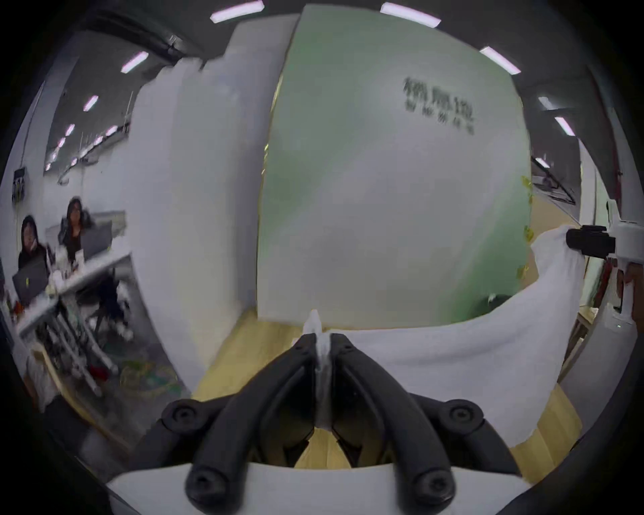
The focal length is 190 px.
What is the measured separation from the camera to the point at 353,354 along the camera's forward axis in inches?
3.30

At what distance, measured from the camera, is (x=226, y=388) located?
1.142 feet

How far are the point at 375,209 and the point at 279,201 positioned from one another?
278 mm

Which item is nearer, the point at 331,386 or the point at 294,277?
the point at 331,386

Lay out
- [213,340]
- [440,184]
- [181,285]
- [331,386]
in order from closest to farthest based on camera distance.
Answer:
[331,386], [181,285], [213,340], [440,184]

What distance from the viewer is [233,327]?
55.3cm

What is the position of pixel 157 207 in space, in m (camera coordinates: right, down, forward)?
(-0.280, -0.086, 0.237)

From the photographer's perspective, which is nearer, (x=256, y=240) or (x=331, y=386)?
(x=331, y=386)

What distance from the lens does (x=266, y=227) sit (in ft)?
1.788

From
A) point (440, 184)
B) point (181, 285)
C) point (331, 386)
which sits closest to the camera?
point (331, 386)

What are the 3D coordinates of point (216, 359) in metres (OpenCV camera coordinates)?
(-0.288, 0.278, 0.420)

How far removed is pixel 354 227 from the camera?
54.4 centimetres

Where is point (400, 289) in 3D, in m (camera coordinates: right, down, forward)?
(0.258, 0.103, 0.587)

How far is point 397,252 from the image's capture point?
56.0cm

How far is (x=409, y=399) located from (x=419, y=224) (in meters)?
0.580

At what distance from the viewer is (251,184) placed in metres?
0.517

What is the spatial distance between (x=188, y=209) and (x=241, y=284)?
0.345 metres

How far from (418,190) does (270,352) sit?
0.650 meters

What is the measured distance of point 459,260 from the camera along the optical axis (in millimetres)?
561

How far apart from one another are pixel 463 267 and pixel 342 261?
449 mm

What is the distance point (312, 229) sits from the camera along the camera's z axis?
1.792 ft

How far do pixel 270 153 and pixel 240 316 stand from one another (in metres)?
0.542
